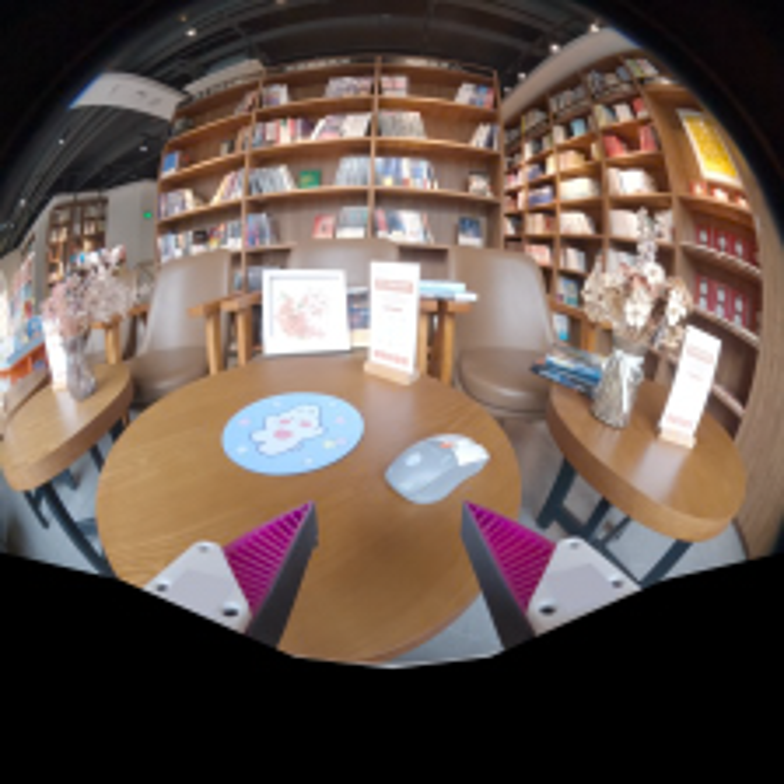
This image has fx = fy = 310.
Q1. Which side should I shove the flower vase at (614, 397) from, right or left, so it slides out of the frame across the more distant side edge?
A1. right

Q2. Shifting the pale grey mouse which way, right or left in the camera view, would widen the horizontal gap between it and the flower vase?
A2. left

